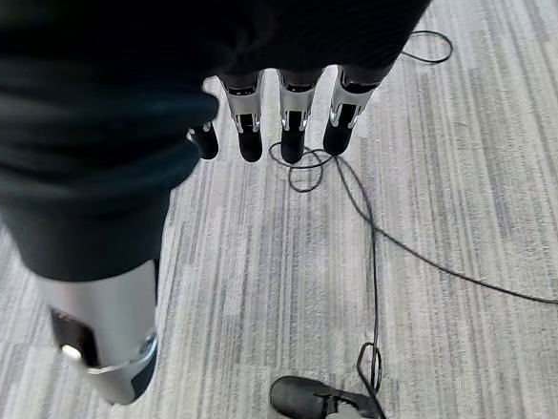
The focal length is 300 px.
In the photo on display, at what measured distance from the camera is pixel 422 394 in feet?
1.85

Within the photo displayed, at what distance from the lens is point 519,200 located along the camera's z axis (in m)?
0.71

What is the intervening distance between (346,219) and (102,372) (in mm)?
673

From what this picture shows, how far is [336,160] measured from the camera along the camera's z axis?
30.68 inches

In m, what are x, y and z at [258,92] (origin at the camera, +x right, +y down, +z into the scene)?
(-0.010, -0.057, 0.149)

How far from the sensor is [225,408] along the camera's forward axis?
0.57 m

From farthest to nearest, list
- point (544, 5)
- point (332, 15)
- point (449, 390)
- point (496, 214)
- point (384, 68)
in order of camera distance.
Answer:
point (544, 5), point (496, 214), point (449, 390), point (384, 68), point (332, 15)

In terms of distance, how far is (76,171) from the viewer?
4.8 cm

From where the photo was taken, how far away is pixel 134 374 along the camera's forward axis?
76mm

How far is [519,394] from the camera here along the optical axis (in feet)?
1.82

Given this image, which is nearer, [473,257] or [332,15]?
[332,15]

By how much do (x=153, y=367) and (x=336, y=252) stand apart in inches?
24.46

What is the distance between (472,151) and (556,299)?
0.37 meters

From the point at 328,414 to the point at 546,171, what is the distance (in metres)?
0.73

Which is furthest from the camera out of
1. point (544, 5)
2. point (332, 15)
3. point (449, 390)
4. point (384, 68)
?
point (544, 5)

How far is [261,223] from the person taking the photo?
728 millimetres

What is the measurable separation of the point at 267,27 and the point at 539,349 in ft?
2.58

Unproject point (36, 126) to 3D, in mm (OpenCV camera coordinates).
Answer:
(-36, -12, 44)

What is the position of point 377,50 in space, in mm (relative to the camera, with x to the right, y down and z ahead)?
(27, -45, 89)

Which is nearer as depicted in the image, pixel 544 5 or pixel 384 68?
pixel 384 68

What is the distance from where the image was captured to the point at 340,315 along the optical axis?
2.055 ft

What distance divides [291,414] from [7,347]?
66.2cm
